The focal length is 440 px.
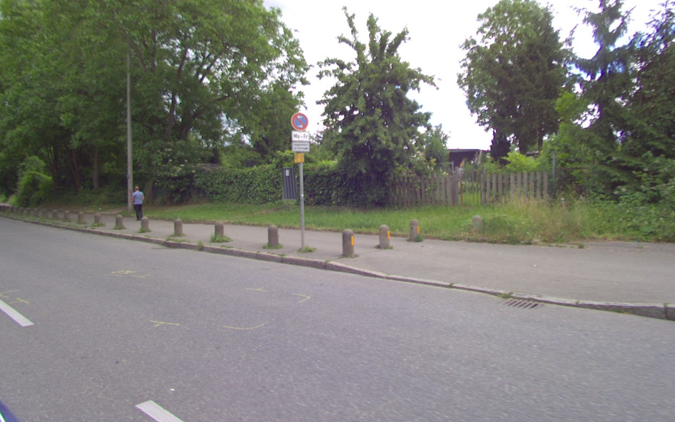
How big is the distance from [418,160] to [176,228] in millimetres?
11223

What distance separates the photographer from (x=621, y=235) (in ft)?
36.1

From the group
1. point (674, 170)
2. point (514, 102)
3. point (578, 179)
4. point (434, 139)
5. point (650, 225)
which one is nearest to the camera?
point (650, 225)

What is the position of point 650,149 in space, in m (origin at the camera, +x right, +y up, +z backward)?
(9.73, 1.85, -13.47)

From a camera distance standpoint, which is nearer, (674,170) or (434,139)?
(674,170)

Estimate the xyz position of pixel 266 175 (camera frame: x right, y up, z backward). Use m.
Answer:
(-3.82, 1.91, -24.03)

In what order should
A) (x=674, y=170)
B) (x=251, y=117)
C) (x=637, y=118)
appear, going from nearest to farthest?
1. (x=674, y=170)
2. (x=637, y=118)
3. (x=251, y=117)

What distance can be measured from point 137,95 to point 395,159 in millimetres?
19681

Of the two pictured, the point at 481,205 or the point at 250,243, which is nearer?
the point at 250,243

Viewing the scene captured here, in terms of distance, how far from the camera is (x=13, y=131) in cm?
3485

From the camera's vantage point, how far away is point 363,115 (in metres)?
17.7

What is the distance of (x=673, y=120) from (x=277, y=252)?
1187cm

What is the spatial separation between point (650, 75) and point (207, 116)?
2721 centimetres

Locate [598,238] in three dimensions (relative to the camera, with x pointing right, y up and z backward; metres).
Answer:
(6.44, -0.66, -10.82)

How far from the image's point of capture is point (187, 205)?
2793cm

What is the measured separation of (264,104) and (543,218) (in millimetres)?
17613

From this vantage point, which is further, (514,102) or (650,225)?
(514,102)

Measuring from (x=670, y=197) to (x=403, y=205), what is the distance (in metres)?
9.90

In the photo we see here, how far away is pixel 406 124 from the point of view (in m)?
17.8

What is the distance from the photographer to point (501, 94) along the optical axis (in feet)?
94.3

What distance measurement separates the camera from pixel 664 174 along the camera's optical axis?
12497 mm

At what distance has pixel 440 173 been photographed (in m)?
20.5

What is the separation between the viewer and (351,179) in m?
18.4
